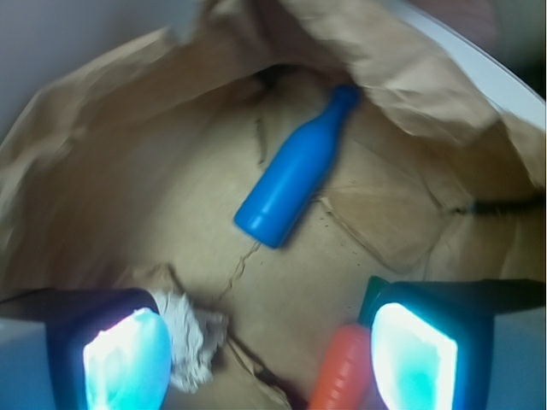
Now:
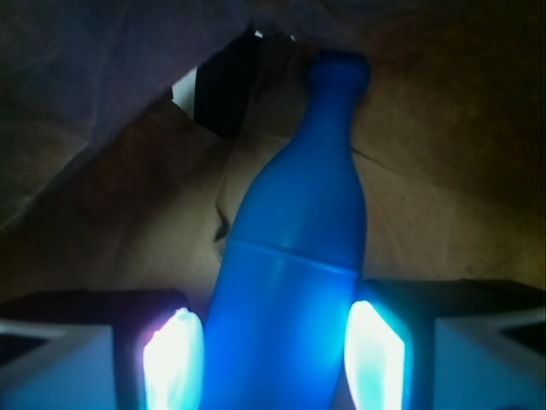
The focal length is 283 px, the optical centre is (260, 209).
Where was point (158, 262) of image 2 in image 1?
[220, 136]
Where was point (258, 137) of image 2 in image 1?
[279, 93]
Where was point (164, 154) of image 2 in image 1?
[235, 89]
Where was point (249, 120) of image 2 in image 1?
[277, 84]
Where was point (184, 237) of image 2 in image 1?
[233, 129]
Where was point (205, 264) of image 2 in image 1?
[239, 143]
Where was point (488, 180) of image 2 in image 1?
[379, 144]
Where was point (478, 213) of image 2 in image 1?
[368, 158]
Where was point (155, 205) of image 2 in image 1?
[225, 111]
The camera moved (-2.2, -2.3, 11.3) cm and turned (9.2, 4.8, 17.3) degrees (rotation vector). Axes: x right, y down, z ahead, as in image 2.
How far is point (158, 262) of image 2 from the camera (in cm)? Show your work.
Match in image 1: (220, 136)
Lens distortion: small
With the camera's turn undone = (220, 136) rotated by (-9.2, -4.8, -17.3) degrees = (184, 200)
Parallax in y = 200 - 262 = -62 px
Pixels from centre = 200 - 209 = -9 px
Depth = (focal length * move down - pixels from centre * move ahead) / parallax = (283 * (-2.3) - (-9) * 11.3) / (-62) = (-650.9 - (-101.7)) / (-62) = -549.2 / (-62) = 8.9 cm
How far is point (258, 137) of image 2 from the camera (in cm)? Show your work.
Match in image 1: (279, 93)
Lens distortion: small
With the camera's turn undone = (279, 93) rotated by (-9.2, -4.8, -17.3) degrees = (228, 145)
Parallax in x = 228 - 258 = -30 px
Pixels from centre = 228 - 260 = -32 px
Depth = (focal length * move right - pixels from centre * move ahead) / parallax = (283 * (-2.2) - (-32) * 11.3) / (-30) = (-622.6 - (-361.6)) / (-30) = -261 / (-30) = 8.7 cm
